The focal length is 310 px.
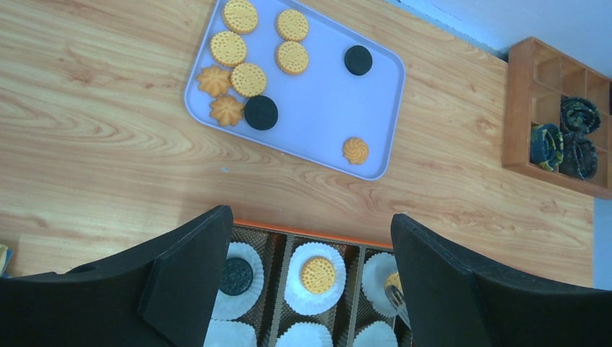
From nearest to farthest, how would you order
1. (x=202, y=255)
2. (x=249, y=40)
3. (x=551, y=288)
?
(x=551, y=288) < (x=202, y=255) < (x=249, y=40)

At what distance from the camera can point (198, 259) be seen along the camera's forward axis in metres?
0.11

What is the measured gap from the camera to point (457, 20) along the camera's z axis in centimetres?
58.6

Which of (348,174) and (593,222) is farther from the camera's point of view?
(593,222)

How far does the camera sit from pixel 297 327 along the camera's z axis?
0.39m

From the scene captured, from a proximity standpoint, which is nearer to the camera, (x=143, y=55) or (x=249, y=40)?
(x=143, y=55)

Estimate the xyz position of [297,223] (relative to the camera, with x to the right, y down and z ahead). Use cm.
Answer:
(-1.9, 6.4, 43.6)

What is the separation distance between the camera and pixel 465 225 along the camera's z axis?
55.2cm

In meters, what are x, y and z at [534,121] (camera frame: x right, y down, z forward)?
(0.466, -0.115, 0.645)

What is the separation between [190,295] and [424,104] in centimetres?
52.8

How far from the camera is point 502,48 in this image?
642 mm

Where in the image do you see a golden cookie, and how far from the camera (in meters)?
(392, 281), 0.453 meters

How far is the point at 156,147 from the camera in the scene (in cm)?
37.8

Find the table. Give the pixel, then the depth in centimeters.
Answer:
(310, 217), 44.4 centimeters

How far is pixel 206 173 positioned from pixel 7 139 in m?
0.20

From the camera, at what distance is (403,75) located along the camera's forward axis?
1.701 feet

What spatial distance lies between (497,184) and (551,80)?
0.26 meters

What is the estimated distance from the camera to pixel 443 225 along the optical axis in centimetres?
53.3

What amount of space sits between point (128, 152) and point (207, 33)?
182mm
